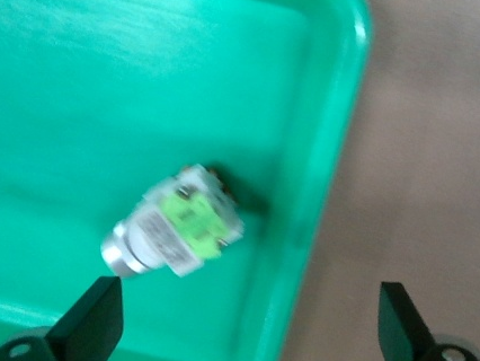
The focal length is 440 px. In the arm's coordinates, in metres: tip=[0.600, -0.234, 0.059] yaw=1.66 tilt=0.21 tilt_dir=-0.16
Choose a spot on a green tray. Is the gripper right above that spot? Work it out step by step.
Green tray: at (103, 51)
Where the gripper would land: (264, 229)
Error right in the picture ~ -0.072 m
Error up in the picture ~ 0.090 m
Picture right, in the arm's axes = (cos(yaw), sin(yaw)) = (cos(1.66), sin(1.66)) = (-0.089, 0.996)
Picture up, in the arm's axes = (-sin(yaw), cos(yaw)) = (-0.996, -0.089)
Move = error right * picture right + error up * picture up = -0.072 * (-0.089, 0.996) + 0.090 * (-0.996, -0.089) = (-0.083, -0.080) m
Target = tip + move = (0.600, -0.234) + (-0.083, -0.080) = (0.517, -0.314) m
Distance to move = sqrt((-0.083)**2 + (-0.080)**2) = 0.115 m
Lined up (within 0.02 m)? 0.115 >= 0.02, so no
